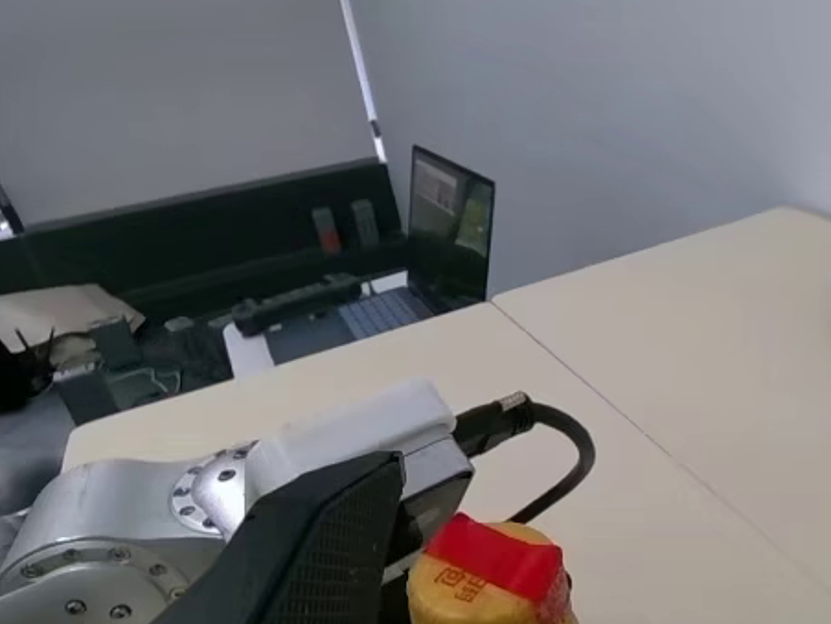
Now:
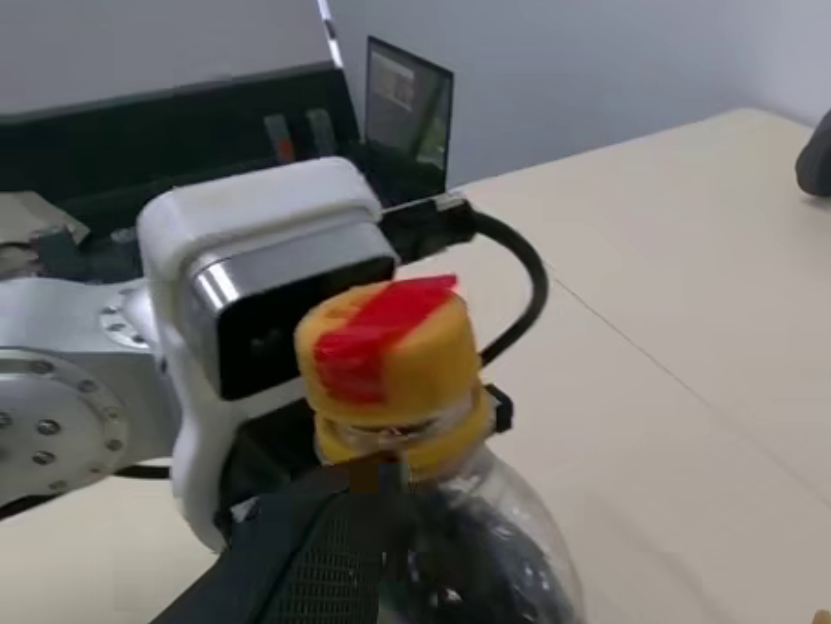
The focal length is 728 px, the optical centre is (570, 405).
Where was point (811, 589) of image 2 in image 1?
out of view
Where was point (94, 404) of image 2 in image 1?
[162, 585]
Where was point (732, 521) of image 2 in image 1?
out of view
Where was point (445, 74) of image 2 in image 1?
[487, 183]
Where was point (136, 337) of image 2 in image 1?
[207, 522]
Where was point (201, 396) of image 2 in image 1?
hidden
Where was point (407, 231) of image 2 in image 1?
[476, 433]
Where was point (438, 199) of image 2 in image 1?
[503, 401]
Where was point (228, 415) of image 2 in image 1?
out of view
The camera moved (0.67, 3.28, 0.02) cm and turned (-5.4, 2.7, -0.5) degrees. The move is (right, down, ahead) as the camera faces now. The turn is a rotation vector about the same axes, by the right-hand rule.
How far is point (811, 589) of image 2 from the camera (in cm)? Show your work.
Match in image 1: out of view, so can't triangulate
Estimated depth ≈ 30.9 cm
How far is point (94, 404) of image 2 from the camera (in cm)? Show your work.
Match in image 1: (162, 585)
Lens distortion: small
With the camera's turn undone = (162, 585) rotated by (5.4, -2.7, 0.5) degrees = (123, 514)
Parallax in y = 514 - 404 = 110 px
Pixels from centre = 514 - 405 = 109 px
Depth = (focal length · move down - pixels from centre · move ahead) / parallax = (728 · 3.28 - 109 · 0.02) / 110 = (2387.84 - 2.18) / 110 = 2385.66 / 110 = 21.7 cm
